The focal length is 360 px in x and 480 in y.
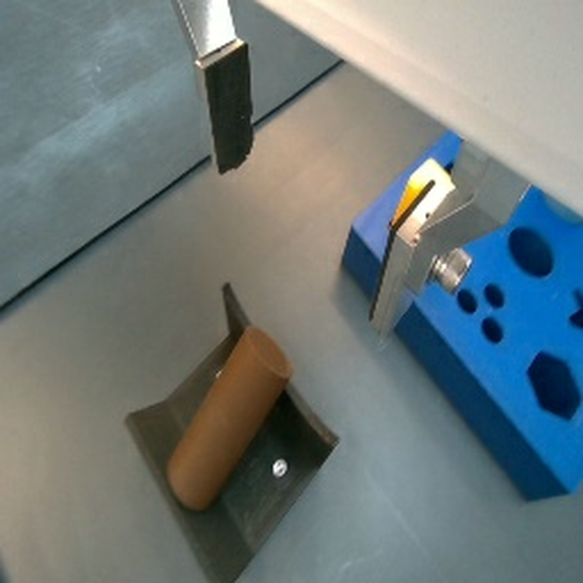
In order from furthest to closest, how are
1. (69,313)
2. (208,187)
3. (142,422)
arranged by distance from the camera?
(208,187) > (69,313) > (142,422)

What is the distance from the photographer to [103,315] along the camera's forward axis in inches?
13.26

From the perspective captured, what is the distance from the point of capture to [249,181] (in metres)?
0.41

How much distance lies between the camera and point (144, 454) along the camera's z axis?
0.856 feet

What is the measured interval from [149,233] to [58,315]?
10.3cm

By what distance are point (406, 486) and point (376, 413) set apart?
5.0 centimetres

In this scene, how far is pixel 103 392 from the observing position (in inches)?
12.24

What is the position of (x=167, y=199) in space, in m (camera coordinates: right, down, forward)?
(-0.129, -0.076, 0.389)

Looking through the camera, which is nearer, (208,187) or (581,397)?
(581,397)

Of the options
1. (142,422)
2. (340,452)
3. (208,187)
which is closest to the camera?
(142,422)

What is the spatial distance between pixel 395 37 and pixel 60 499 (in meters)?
0.33

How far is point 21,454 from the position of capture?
0.950 feet

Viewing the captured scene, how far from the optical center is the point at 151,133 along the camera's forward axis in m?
0.37

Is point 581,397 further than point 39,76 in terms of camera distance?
No

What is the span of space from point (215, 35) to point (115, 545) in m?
0.28

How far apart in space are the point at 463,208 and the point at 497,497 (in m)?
0.29

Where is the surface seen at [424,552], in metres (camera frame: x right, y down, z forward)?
(0.111, 0.156, 0.280)

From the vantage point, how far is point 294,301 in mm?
353

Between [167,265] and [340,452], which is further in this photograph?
[167,265]

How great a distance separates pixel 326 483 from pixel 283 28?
1.291ft

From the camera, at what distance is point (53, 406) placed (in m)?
0.30

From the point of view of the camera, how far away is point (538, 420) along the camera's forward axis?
0.891ft

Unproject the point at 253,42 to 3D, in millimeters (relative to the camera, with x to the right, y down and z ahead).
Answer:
(-37, -223, 420)
